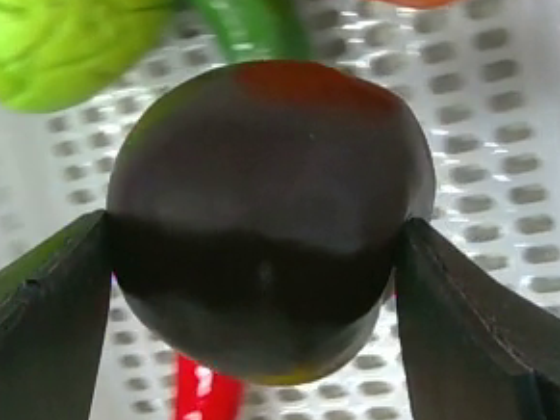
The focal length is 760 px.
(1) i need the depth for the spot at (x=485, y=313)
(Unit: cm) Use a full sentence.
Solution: The spot at (x=485, y=313) sits 10 centimeters from the camera.
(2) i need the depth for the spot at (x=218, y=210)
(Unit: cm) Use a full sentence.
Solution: The spot at (x=218, y=210) sits 13 centimeters from the camera.
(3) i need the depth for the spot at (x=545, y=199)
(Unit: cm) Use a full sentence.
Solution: The spot at (x=545, y=199) sits 23 centimeters from the camera.
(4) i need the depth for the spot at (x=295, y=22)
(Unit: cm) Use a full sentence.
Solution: The spot at (x=295, y=22) sits 22 centimeters from the camera.
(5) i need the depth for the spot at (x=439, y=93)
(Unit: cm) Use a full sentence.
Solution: The spot at (x=439, y=93) sits 23 centimeters from the camera.
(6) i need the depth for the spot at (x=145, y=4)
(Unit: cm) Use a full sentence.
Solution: The spot at (x=145, y=4) sits 21 centimeters from the camera.
